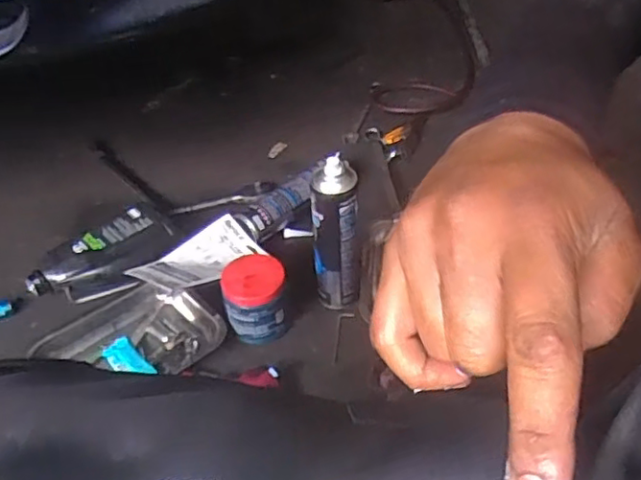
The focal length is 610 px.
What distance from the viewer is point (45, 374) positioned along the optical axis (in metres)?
0.364

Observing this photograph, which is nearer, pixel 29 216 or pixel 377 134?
pixel 29 216

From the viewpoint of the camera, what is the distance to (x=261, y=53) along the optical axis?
1509 millimetres

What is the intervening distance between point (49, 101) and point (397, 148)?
73.5 cm

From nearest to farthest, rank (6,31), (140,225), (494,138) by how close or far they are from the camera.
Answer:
(494,138)
(6,31)
(140,225)

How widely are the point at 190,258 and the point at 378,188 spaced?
0.410 meters

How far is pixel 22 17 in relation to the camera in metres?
0.659

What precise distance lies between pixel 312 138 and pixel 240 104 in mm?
223

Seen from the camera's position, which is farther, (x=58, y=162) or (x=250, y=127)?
(x=250, y=127)

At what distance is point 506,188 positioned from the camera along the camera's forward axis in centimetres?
22.0

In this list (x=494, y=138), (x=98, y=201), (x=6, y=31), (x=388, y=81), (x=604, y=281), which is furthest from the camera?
(x=388, y=81)

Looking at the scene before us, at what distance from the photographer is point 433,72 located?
1579 millimetres

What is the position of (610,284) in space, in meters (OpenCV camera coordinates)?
(0.104, 0.016, 0.217)

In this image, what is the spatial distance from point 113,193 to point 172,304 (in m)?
0.331

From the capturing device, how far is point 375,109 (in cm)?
137.8

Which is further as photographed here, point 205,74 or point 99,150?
point 205,74

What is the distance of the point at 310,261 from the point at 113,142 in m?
0.587

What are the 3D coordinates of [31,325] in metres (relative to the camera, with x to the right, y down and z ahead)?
(-0.435, 0.128, 0.936)

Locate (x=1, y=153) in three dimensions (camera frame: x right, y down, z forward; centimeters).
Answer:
(-65.5, -17.8, 127.4)

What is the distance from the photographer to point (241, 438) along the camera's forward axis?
326mm

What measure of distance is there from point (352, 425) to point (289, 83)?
125.5 cm

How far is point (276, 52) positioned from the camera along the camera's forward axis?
1508 millimetres

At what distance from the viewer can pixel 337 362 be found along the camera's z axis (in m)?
0.890
